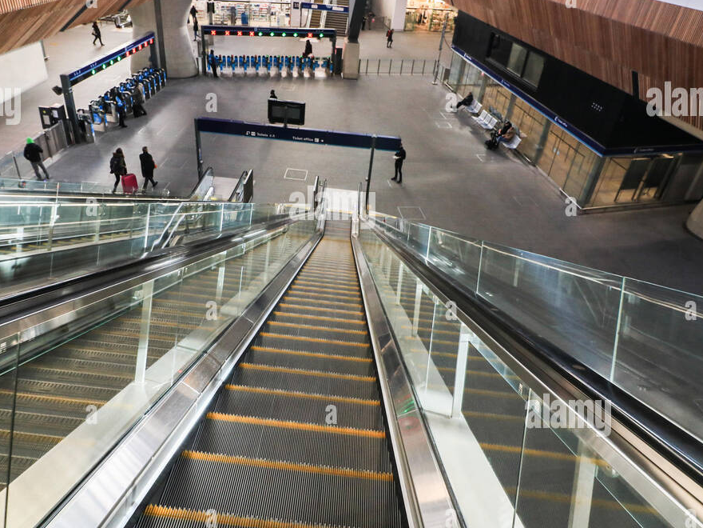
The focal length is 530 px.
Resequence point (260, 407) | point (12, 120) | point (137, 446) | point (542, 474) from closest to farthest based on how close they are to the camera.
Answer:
point (542, 474) < point (137, 446) < point (260, 407) < point (12, 120)

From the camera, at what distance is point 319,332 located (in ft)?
18.8

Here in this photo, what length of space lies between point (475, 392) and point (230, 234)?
4.73 metres

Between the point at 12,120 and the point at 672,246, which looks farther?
the point at 12,120

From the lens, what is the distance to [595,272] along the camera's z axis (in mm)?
3077

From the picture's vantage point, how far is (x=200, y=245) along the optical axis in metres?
5.73

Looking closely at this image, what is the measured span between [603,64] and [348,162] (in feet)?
29.6

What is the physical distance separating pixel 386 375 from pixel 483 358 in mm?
1435

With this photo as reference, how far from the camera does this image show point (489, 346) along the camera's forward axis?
2782 mm

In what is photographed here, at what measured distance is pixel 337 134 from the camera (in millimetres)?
15504

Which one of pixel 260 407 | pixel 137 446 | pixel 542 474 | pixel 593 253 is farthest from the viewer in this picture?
pixel 593 253

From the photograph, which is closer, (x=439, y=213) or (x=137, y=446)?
(x=137, y=446)

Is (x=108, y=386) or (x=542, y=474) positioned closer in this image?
(x=542, y=474)

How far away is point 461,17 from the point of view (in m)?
25.2

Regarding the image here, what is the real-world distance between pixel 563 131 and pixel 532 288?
15213 mm

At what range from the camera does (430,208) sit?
52.1ft

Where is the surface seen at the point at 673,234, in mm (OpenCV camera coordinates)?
(9075, -840, 15233)

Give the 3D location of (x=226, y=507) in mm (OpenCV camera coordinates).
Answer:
(-599, 1158, 2546)

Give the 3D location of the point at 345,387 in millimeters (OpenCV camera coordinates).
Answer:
(-52, 989, 4291)

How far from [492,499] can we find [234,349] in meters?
2.61

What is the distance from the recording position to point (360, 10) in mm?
25527

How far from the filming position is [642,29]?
8742mm

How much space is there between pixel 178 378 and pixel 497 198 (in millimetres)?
14571
